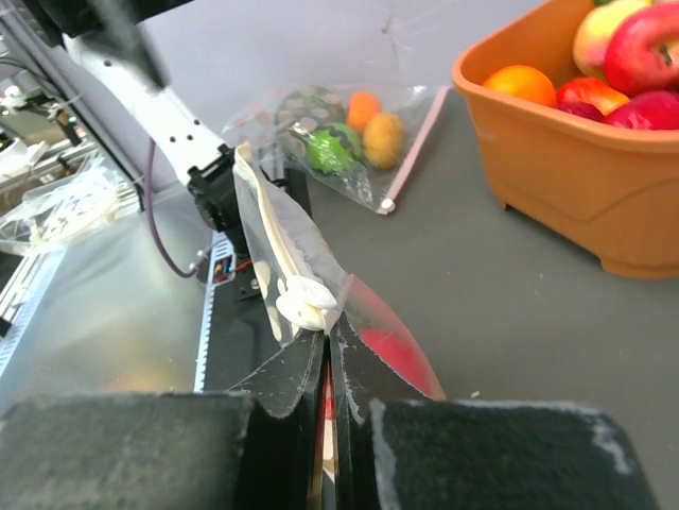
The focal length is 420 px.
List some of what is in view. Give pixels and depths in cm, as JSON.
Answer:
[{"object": "white zip slider", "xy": [308, 302], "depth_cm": 11.6}]

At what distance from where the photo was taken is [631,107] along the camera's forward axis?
0.969ft

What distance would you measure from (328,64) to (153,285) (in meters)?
0.489

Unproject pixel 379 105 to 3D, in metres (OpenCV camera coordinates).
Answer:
(0.064, -0.244, 0.663)

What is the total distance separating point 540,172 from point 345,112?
36.4 cm

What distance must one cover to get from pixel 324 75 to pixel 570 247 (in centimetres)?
53.8

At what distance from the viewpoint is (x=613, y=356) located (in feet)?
1.120

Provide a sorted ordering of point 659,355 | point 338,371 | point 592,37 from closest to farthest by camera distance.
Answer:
point 338,371 → point 659,355 → point 592,37

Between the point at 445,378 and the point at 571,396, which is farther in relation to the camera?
the point at 445,378

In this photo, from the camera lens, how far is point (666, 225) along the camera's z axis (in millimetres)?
316

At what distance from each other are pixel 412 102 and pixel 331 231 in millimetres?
257

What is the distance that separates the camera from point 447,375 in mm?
381

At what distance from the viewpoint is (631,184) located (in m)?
0.298

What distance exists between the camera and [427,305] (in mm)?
441

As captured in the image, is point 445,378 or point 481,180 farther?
point 481,180

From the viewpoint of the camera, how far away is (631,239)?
34.0 centimetres

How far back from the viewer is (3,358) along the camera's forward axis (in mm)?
653

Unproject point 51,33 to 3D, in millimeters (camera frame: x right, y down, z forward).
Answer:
(-300, -234, 428)
